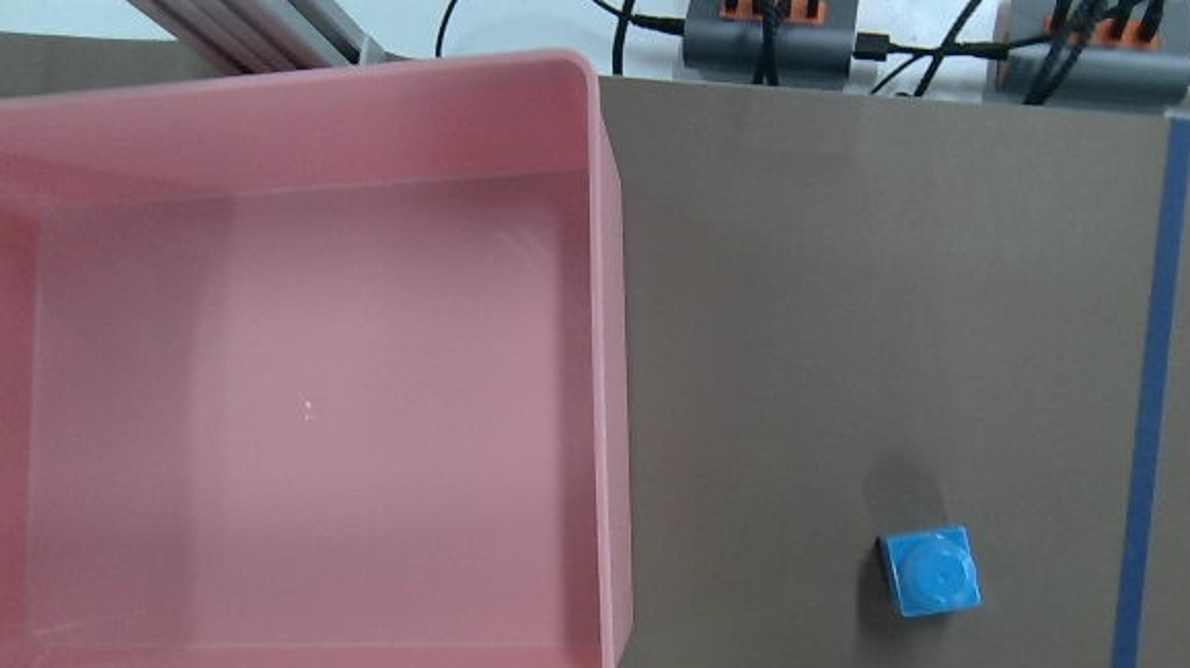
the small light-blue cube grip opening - 3.5 centimetres
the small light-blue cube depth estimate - 36.2 centimetres
